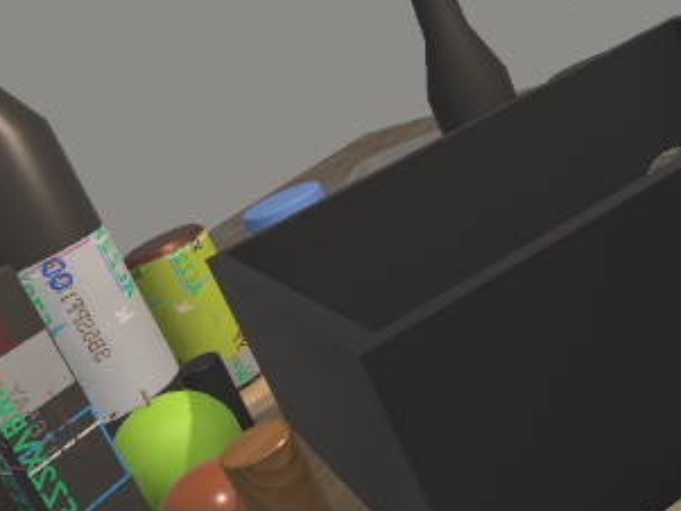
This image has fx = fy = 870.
**What's the distance to the bottle @ (32, 224) from the camera position? Tell me briefly.**
It's 54.8 cm away.

**I'm trying to tell which is farther from the camera, the can @ (191, 299) or the box @ (23, 439). Tell me briefly.**
The can is further away.

**Compared with point (519, 168), is point (21, 356) closer to the camera?**
Yes

**how much deeper in the frame is point (315, 195) than point (381, 191)
Tell me briefly.**
About 17.4 cm further away.

**Compare the depth of point (476, 392) and point (428, 258). Which is farther? Tell me briefly.**
That's point (428, 258).

